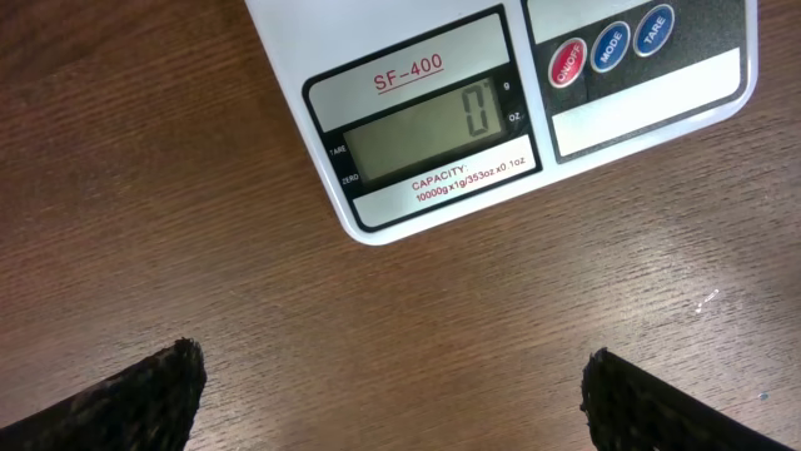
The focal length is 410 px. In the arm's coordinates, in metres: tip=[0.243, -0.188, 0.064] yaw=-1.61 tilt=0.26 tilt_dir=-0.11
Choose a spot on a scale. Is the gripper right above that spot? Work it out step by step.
Scale: pixel (466, 99)
Spot straight below the gripper: (395, 272)
Error right in the picture: about 0.023 m
Error up in the picture: about 0.067 m
Picture right, in the arm's axes = (cos(yaw), sin(yaw)) = (cos(-1.61), sin(-1.61)) = (-0.039, -0.999)
Picture up, in the arm's axes = (-sin(yaw), cos(yaw)) = (0.999, -0.039)
Move = error right * picture right + error up * picture up = 0.023 * (-0.039, -0.999) + 0.067 * (0.999, -0.039) = (0.066, -0.026) m
New position = tip + move = (0.243, -0.188) + (0.066, -0.026) = (0.309, -0.214) m
Length of the move = sqrt(0.066^2 + (-0.026)^2) = 0.071 m
Lined up (within 0.02 m)? 0.071 >= 0.02, so no
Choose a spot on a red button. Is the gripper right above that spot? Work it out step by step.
Red button: pixel (568, 60)
Spot straight below the gripper: (395, 272)
Error right in the picture: about 0.057 m
Error up in the picture: about 0.080 m
Picture right, in the arm's axes = (cos(yaw), sin(yaw)) = (cos(-1.61), sin(-1.61)) = (-0.039, -0.999)
Picture up, in the arm's axes = (-sin(yaw), cos(yaw)) = (0.999, -0.039)
Move = error right * picture right + error up * picture up = 0.057 * (-0.039, -0.999) + 0.080 * (0.999, -0.039) = (0.078, -0.060) m
New position = tip + move = (0.243, -0.188) + (0.078, -0.060) = (0.321, -0.248) m
Length of the move = sqrt(0.078^2 + (-0.060)^2) = 0.098 m
Lined up (within 0.02 m)? 0.098 >= 0.02, so no
